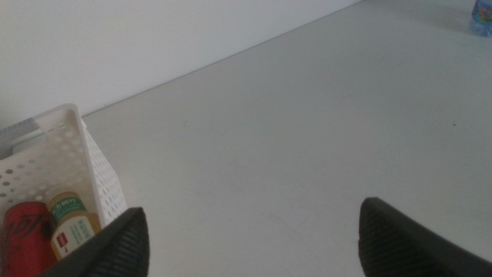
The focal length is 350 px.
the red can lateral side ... left
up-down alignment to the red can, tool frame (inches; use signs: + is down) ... 7.6
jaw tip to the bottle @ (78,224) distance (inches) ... 14.2
